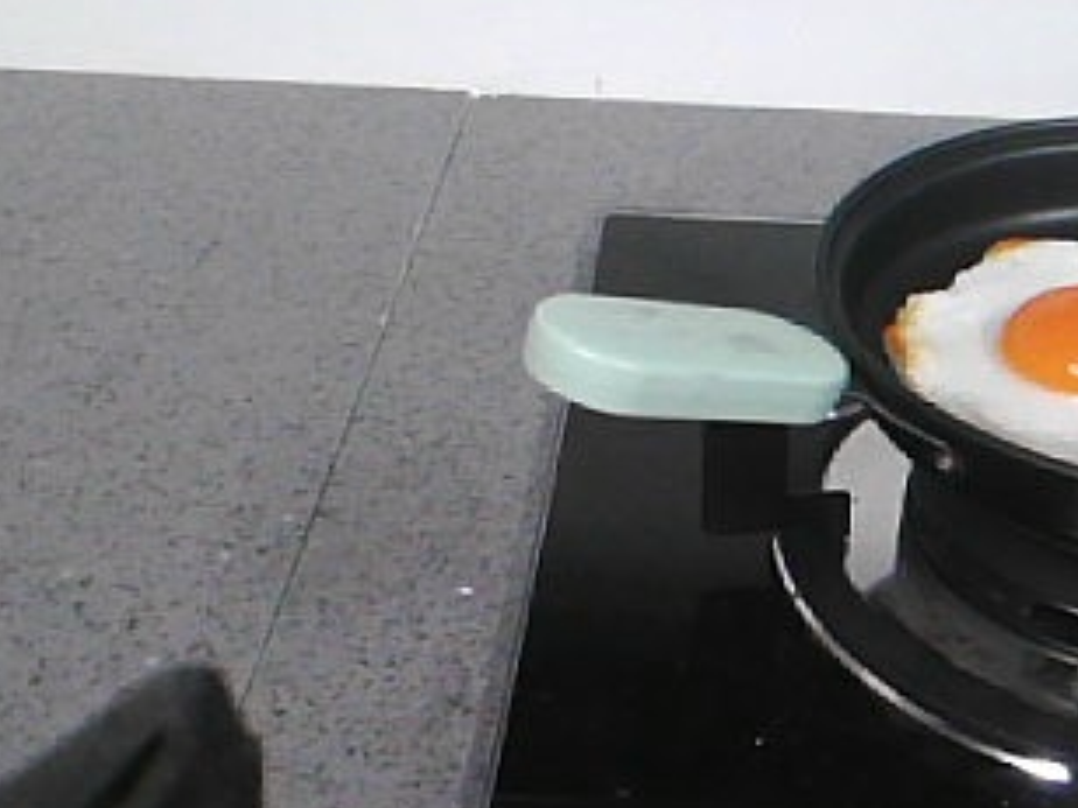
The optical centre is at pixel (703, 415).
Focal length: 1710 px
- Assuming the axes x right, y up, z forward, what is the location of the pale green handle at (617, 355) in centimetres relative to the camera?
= [-1.5, 1.1, 29.9]
